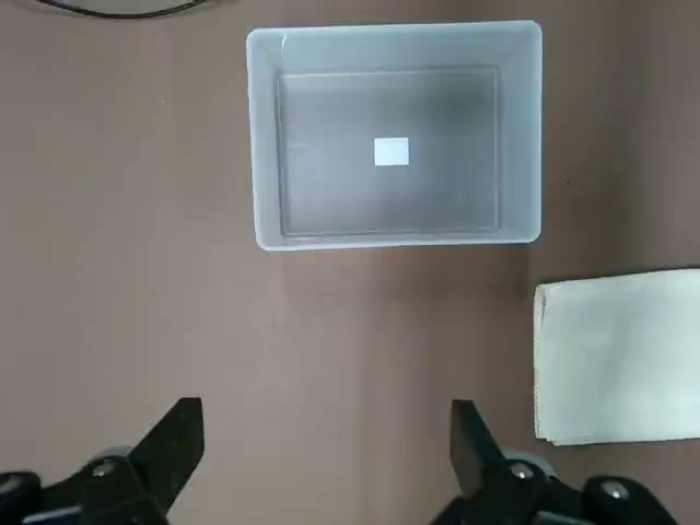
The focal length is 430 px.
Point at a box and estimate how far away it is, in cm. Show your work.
Pixel: (264, 141)
Endpoints: (250, 140), (542, 131)
Span in the image = sqrt((542 - 250)^2 + (140 - 131)^2) = 292 px
Real span ≈ 32.6 cm
Distance from the camera = focal length * real span / span in the image = 430 * 32.6 / 292 = 48.0 cm
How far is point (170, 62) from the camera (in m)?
0.552
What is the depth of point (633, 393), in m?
0.575
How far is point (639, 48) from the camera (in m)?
0.551
